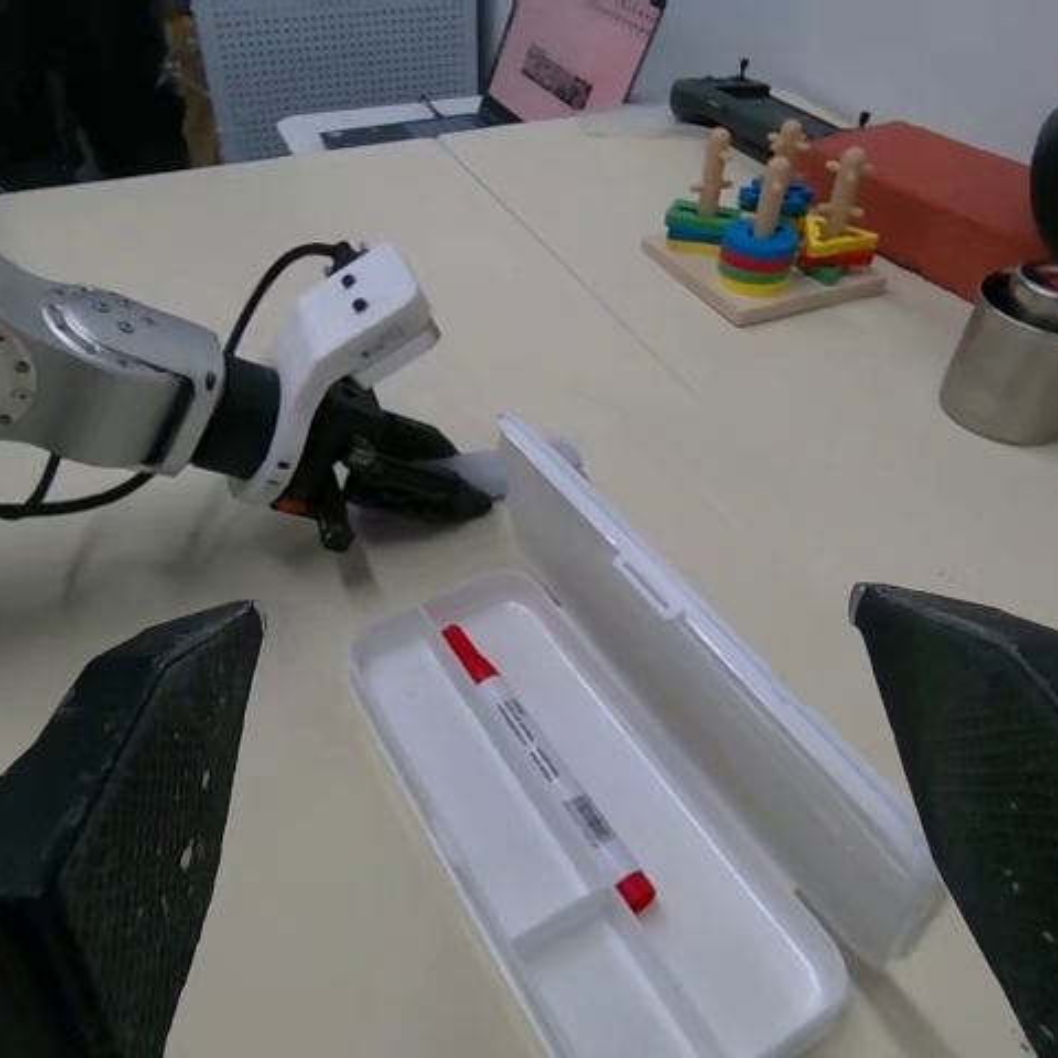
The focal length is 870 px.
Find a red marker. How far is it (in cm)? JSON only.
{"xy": [505, 710], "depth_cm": 32.9}
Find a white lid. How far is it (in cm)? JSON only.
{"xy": [829, 821], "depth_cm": 21.9}
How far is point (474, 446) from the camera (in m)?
0.46
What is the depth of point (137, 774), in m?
0.07
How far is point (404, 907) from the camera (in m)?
0.28
